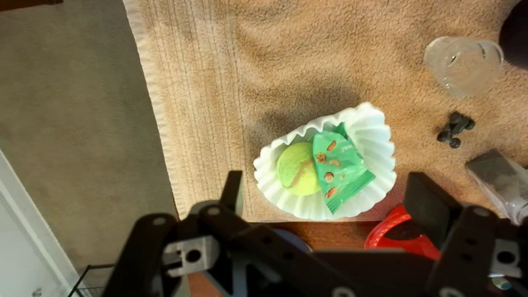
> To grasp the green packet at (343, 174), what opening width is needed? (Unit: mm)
55
